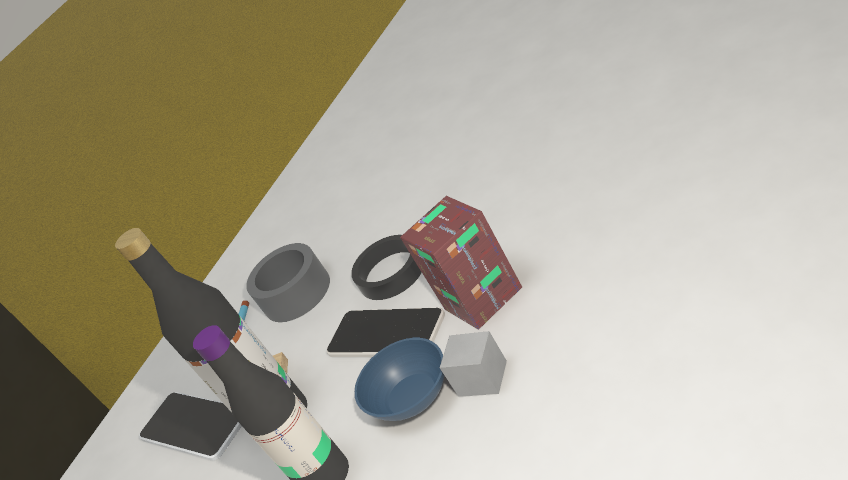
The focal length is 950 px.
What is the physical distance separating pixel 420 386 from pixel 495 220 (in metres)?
0.270

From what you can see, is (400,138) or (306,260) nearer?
(306,260)

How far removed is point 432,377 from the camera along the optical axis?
1056 mm

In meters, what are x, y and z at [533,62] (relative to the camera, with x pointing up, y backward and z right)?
(0.277, -1.477, 0.171)

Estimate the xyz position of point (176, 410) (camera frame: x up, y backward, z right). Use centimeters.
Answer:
(-21.8, -121.2, -31.7)

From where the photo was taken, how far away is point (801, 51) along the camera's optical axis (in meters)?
1.202

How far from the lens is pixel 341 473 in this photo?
39.55 inches

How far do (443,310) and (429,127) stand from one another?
428 millimetres

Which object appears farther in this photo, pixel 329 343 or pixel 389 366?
pixel 329 343

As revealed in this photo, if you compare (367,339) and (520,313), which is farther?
(367,339)

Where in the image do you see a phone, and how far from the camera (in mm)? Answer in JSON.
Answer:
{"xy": [192, 426], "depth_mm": 1174}

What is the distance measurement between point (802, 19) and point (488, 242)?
555 mm

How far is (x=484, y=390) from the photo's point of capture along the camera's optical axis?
1003 millimetres

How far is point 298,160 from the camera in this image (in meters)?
1.580

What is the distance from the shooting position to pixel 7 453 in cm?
224.7

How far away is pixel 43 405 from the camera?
2326 mm

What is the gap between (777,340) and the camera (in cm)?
89.7

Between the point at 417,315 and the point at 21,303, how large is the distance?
96.56 inches
